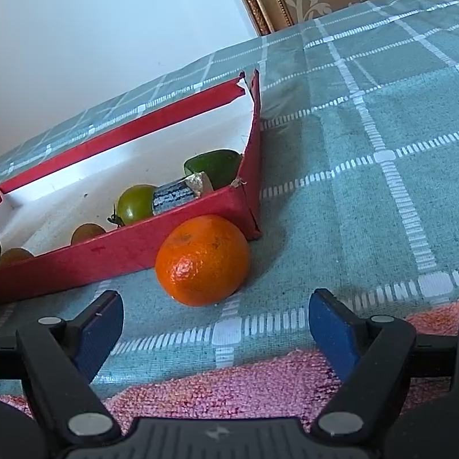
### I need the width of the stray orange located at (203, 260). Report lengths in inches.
1.7

